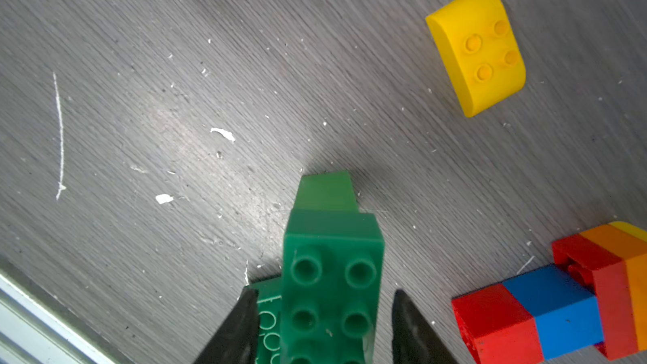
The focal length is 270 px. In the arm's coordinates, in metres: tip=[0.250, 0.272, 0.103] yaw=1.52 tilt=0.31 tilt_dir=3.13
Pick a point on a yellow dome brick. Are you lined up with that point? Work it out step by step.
Yellow dome brick: at (475, 50)
Spot straight below the gripper: (332, 302)
Gap right in the picture ≈ 0.075 m
Gap up in the picture ≈ 0.090 m
Picture right, in the arm's axes = (cos(yaw), sin(yaw)) = (cos(1.52), sin(1.52)) = (0.051, 0.999)
Picture up, in the arm's axes = (-sin(yaw), cos(yaw)) = (-0.999, 0.051)
Move = gap right * picture right + gap up * picture up = 0.075 * (0.051, 0.999) + 0.090 * (-0.999, 0.051) = (-0.086, 0.080) m
Goal = tip + move = (0.250, 0.272) + (-0.086, 0.080) = (0.164, 0.352) m
Distance to move = sqrt((-0.086)^2 + 0.080^2) = 0.117 m
Lined up (within 0.02 m)? 0.117 >= 0.02, so no
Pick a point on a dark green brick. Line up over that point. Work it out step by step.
Dark green brick: at (333, 281)
Spot straight below the gripper: (332, 302)
Gap right in the picture ≈ 0.000 m
Gap up in the picture ≈ 0.016 m
Picture right, in the arm's axes = (cos(yaw), sin(yaw)) = (cos(1.52), sin(1.52)) = (0.051, 0.999)
Picture up, in the arm's axes = (-sin(yaw), cos(yaw)) = (-0.999, 0.051)
Move = gap right * picture right + gap up * picture up = 0.000 * (0.051, 0.999) + 0.016 * (-0.999, 0.051) = (-0.016, 0.001) m
Goal = tip + move = (0.250, 0.272) + (-0.016, 0.001) = (0.234, 0.273) m
Distance to move = sqrt((-0.016)^2 + 0.001^2) = 0.016 m
Already lined up (within 0.02 m)? 0.016 < 0.02, so yes
